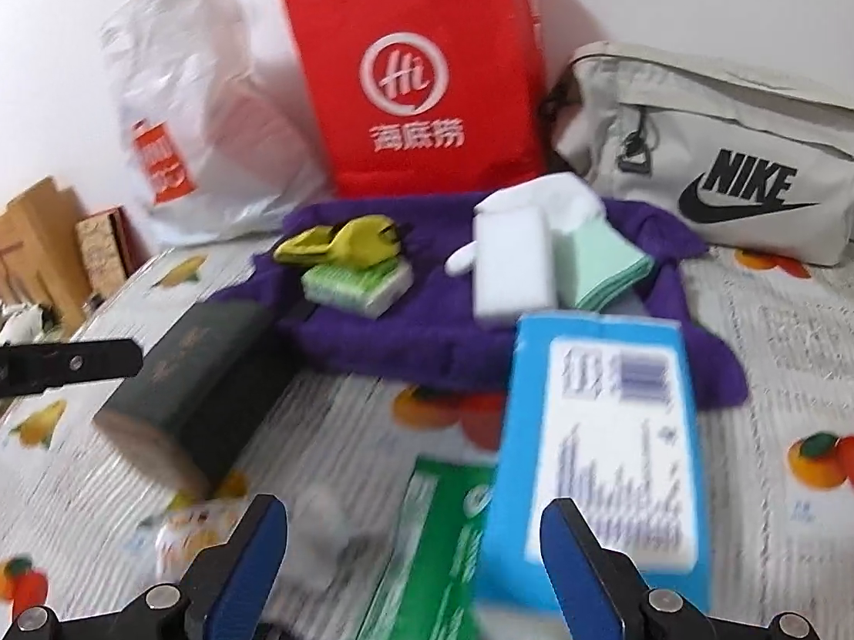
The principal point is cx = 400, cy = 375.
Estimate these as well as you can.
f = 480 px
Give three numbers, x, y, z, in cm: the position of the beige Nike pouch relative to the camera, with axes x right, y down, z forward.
(30.6, -19.5, 29.5)

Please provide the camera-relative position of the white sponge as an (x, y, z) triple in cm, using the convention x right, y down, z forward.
(6.7, -6.8, 29.7)

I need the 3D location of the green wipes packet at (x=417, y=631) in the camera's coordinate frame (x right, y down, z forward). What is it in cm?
(0.2, 11.3, 19.4)

